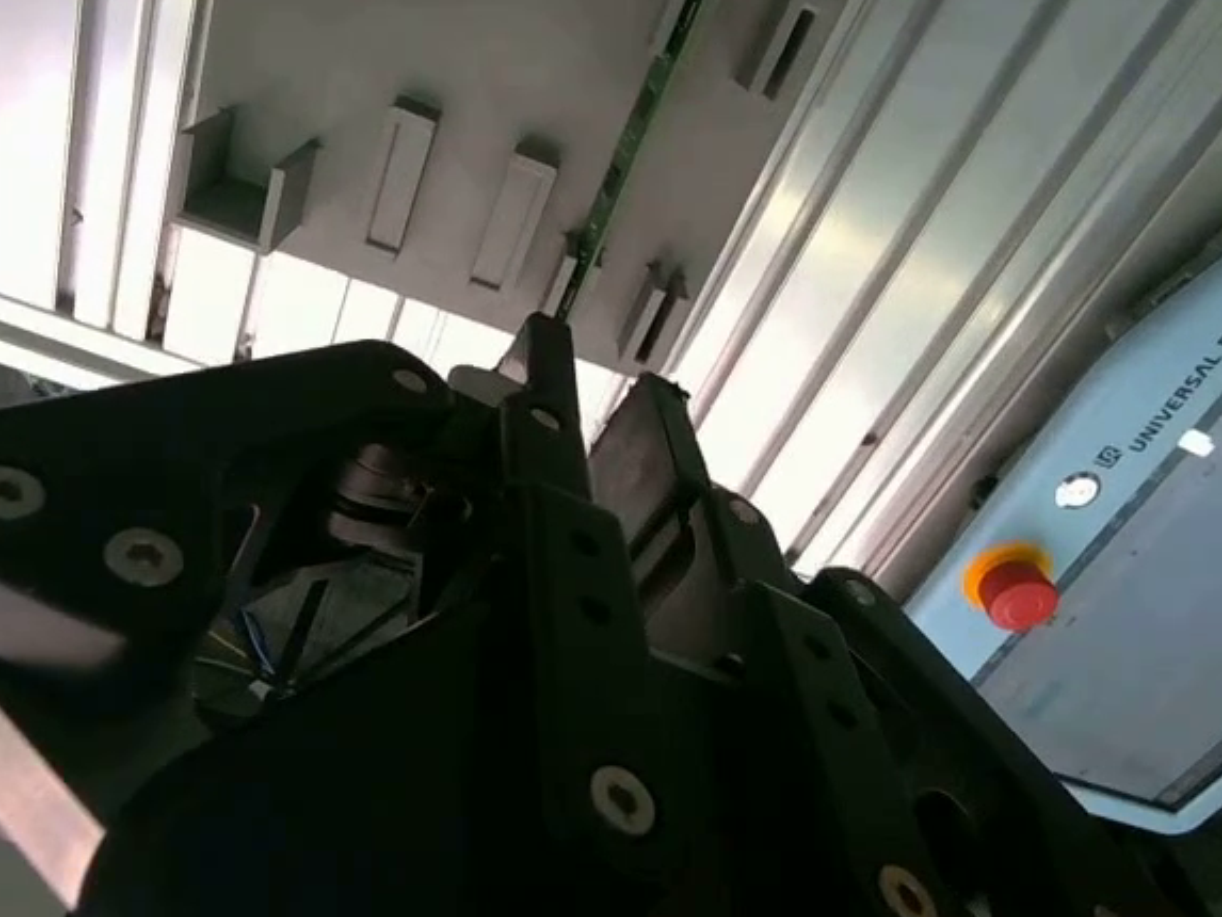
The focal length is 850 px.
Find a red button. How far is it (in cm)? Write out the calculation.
Position in the image: (1018, 596)
Edge pixels: (1003, 564), (1034, 625)
Size in the image = √((1034 − 1003)² + (625 − 564)²) = 68 px
Physical size ≈ 2.8 cm
Depth = focal length × physical size ÷ size in the image = 850 × 2.8 ÷ 68 = 35.0 cm
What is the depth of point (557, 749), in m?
0.066
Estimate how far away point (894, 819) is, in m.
0.074
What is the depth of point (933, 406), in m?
0.372
